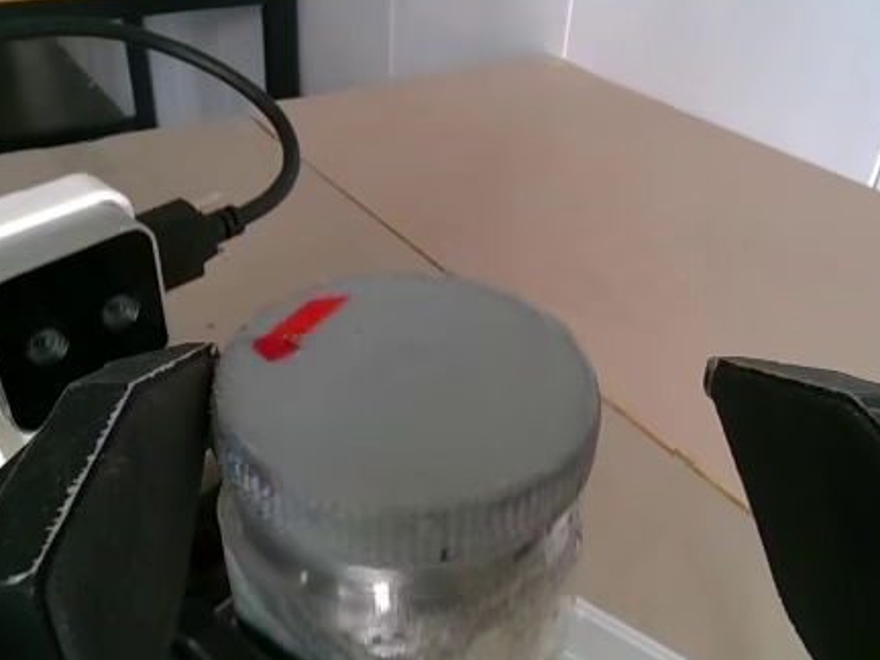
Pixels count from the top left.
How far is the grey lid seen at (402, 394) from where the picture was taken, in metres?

0.09m

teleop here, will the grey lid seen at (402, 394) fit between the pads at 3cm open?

nope

